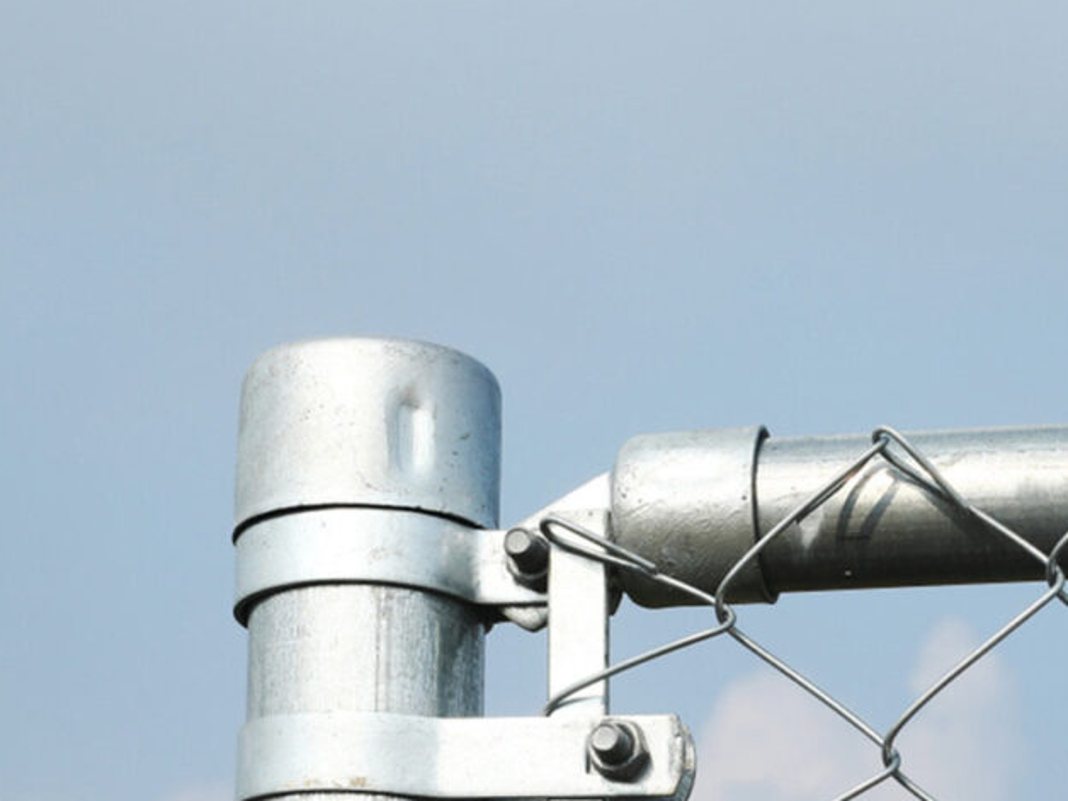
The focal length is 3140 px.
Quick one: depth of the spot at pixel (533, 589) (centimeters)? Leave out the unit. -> 80.2
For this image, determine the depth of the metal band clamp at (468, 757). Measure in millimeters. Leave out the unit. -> 780
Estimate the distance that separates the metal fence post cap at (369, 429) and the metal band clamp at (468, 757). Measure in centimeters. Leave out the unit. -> 8.7
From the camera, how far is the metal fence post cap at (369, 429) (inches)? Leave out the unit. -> 31.1
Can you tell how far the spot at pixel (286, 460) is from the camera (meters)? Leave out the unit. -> 0.791
